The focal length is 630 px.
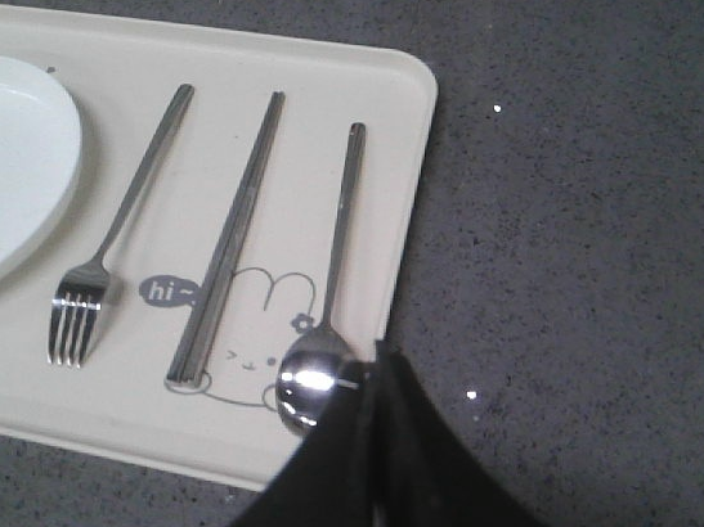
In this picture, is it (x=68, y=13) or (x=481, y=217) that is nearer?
(x=481, y=217)

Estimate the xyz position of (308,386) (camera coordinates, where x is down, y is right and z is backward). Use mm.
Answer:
(55, -20, -289)

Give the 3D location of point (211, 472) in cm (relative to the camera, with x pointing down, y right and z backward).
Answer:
(9.0, -6.0, -28.0)

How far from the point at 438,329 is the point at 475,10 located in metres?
0.23

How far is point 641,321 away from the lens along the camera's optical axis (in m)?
0.30

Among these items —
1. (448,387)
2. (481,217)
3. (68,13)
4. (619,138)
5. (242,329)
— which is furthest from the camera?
(68,13)

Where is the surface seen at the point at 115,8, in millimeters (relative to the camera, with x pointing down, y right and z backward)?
(-177, -164, -439)

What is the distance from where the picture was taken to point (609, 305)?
12.14 inches

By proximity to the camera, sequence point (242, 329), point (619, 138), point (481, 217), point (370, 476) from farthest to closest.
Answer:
1. point (619, 138)
2. point (481, 217)
3. point (242, 329)
4. point (370, 476)

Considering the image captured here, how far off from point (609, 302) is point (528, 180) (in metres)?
0.08

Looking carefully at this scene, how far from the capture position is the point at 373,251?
330 mm

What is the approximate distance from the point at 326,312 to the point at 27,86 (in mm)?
237

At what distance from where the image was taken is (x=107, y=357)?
0.31 metres

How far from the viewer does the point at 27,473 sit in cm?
28.6

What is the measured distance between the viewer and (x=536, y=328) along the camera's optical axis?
1.000 feet

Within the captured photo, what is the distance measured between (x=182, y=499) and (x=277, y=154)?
0.616 ft

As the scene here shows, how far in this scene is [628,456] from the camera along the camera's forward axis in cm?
27.4

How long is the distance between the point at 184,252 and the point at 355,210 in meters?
0.09

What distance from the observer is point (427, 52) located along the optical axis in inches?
15.85

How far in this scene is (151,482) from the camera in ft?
0.92

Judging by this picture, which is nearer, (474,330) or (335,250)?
(474,330)

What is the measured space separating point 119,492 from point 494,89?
11.66 inches

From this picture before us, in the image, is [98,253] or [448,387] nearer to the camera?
[448,387]
